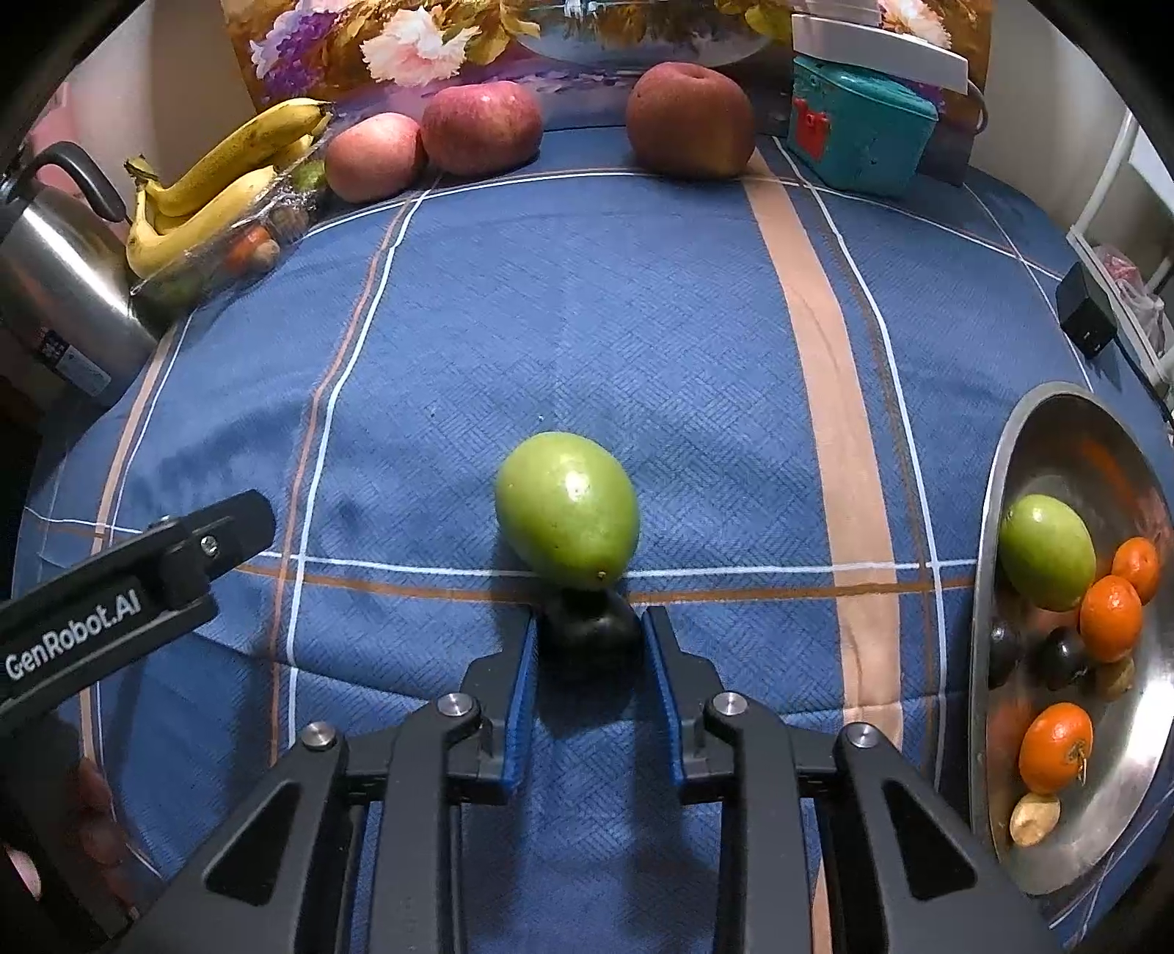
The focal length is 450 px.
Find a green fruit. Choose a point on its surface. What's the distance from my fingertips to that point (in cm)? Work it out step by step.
Where the fingertips would meet: at (588, 628), depth: about 12.9 cm
Green fruit: at (564, 498), depth: about 10.3 cm
Forward = object depth - fingertip depth = 10.3 - 12.9 = -2.6 cm
Right of the fingertips: about -0.6 cm
Down from the fingertips: about -3.8 cm
Total distance = sqrt(forward^2 + right^2 + down^2) = sqrt((-2.6)^2 + (-0.6)^2 + (-3.8)^2) = 4.6 cm
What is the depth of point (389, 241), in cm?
20.7
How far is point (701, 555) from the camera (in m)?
0.135
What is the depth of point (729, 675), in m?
0.122
